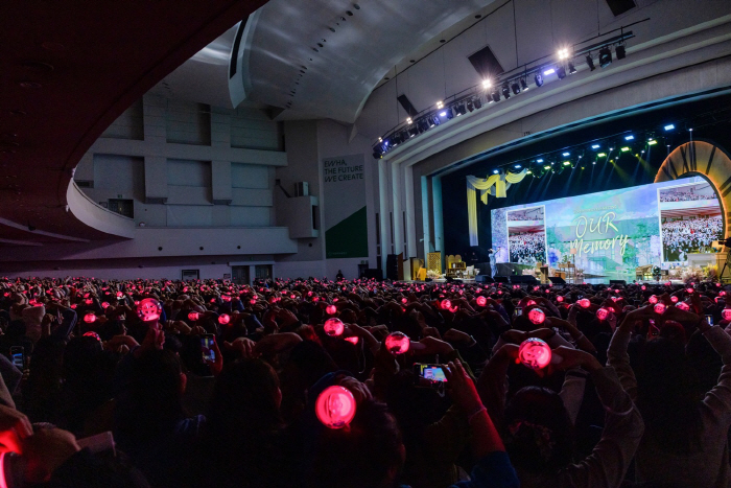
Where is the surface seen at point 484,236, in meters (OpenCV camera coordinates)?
(6.28, -0.39, 26.91)

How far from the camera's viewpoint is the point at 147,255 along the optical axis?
2797 centimetres

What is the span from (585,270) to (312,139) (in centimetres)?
1778

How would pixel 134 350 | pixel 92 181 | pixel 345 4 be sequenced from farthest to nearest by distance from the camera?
pixel 92 181
pixel 345 4
pixel 134 350

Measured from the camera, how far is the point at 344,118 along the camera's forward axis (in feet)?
90.1

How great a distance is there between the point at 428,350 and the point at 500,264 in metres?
23.0

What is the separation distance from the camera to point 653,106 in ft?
55.5

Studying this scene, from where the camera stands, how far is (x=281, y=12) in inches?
668

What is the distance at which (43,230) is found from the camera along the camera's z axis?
17984 mm

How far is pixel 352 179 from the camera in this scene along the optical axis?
30297 mm

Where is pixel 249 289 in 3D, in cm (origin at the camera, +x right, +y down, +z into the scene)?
(-259, 102, 1132)

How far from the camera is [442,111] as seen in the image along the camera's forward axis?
17500mm

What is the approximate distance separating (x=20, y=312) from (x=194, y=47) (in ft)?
15.3

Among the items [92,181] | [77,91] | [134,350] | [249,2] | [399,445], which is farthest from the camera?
[92,181]

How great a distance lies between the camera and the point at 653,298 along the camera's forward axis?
17.8ft

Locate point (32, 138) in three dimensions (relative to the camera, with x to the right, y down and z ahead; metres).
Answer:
(-4.01, -1.27, 6.13)

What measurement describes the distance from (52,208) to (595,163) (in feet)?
66.1

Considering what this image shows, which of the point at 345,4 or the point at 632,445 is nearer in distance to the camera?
the point at 632,445

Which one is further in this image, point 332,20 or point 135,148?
point 135,148

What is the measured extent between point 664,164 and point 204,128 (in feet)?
80.6

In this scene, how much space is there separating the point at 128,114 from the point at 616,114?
2469cm

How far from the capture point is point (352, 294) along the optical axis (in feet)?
26.1

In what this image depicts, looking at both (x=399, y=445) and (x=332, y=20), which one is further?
(x=332, y=20)
